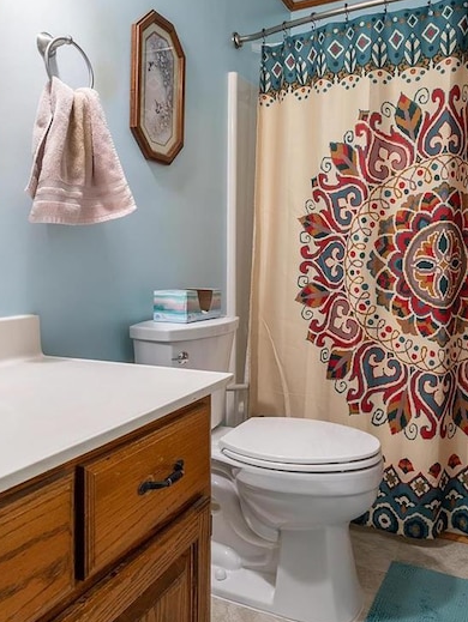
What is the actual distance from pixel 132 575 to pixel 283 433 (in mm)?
888

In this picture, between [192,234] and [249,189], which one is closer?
[192,234]

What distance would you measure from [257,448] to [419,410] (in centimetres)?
70

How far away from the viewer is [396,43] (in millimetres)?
1828

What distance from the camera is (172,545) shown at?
89 centimetres

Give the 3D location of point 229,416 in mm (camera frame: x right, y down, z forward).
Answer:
(-13, 397, 2000)

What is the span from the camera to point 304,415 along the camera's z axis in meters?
2.10

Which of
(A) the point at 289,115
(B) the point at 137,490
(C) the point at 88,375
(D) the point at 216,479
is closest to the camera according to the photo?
(B) the point at 137,490

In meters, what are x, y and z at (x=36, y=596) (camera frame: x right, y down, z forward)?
(-0.23, 0.33, 0.64)

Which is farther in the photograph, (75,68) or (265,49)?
(265,49)

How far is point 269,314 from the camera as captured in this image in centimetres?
216

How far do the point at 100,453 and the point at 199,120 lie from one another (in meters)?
1.49

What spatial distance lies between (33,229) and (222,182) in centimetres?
100

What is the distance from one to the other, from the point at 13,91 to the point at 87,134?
0.58 feet

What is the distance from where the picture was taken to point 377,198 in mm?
1907

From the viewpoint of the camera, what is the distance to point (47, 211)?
1.16m

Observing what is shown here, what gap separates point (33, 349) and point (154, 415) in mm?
537

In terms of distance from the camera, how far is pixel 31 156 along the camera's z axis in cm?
121

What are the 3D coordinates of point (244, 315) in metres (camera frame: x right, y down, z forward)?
(0.05, 0.02, 2.29)

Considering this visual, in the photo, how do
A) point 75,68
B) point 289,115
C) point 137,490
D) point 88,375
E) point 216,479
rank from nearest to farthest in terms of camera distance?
point 137,490
point 88,375
point 75,68
point 216,479
point 289,115

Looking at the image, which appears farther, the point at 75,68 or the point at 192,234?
the point at 192,234

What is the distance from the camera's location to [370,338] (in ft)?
6.39

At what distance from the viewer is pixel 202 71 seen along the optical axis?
1883 mm
